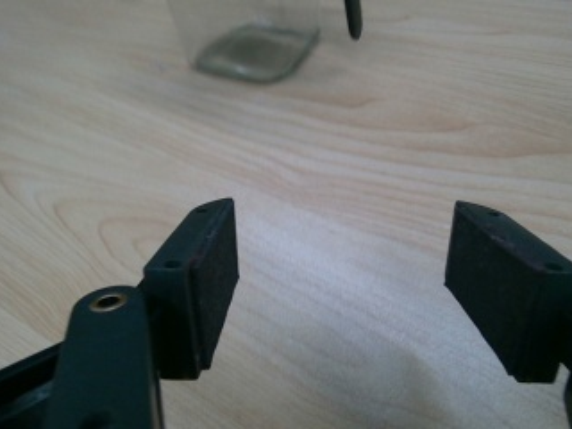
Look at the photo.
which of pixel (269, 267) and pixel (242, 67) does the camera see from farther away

Pixel (242, 67)

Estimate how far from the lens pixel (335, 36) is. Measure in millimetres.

About 260 mm

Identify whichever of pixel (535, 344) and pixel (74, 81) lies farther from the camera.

Pixel (74, 81)

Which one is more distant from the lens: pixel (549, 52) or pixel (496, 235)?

Pixel (549, 52)

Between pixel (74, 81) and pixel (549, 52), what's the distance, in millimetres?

About 302 mm

